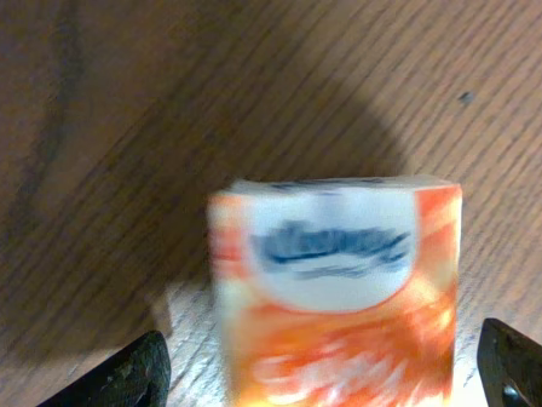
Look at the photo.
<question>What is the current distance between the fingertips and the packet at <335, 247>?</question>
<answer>3.2 cm</answer>
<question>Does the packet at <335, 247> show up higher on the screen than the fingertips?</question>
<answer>yes</answer>
